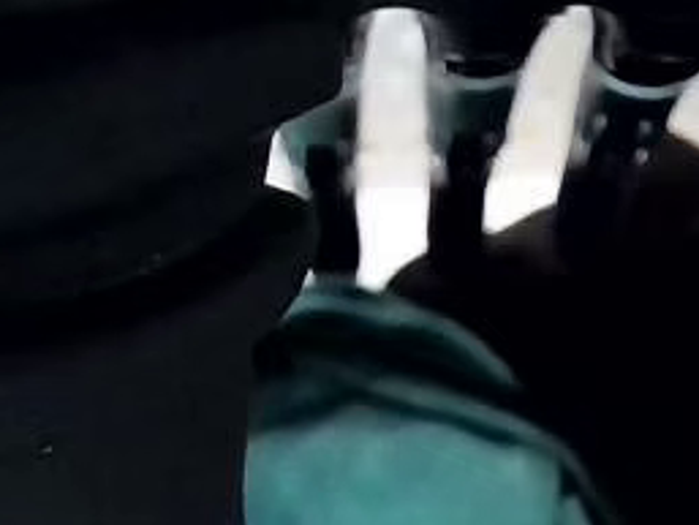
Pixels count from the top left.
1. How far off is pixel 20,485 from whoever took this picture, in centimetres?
6.3cm
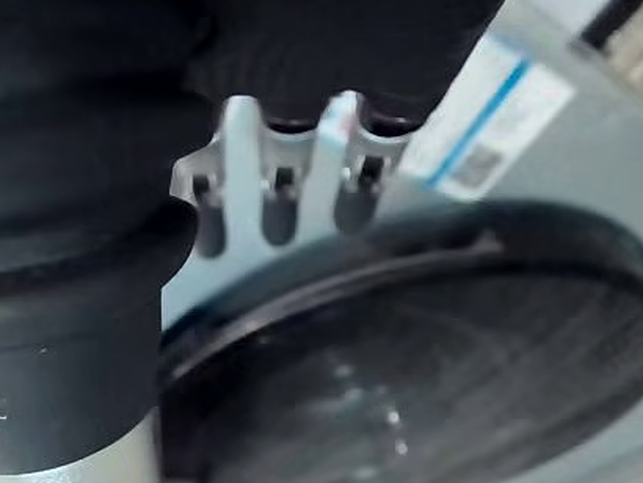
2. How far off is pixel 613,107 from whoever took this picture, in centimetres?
24.3cm
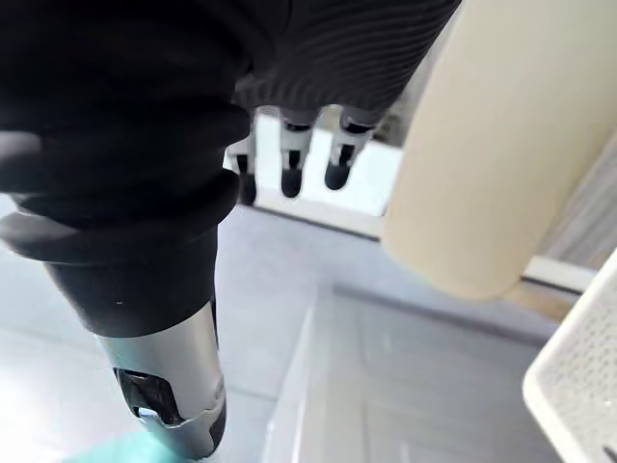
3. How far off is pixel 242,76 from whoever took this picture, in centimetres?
6.6cm
